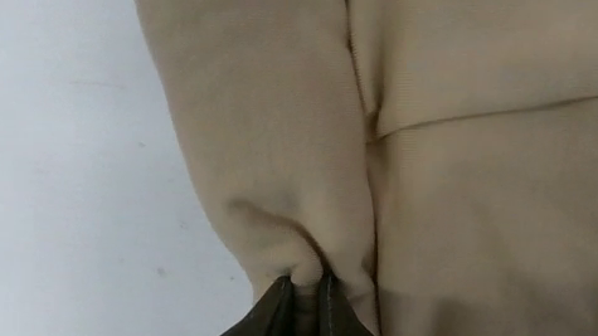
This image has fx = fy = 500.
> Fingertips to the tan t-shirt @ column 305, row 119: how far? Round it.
~5 centimetres
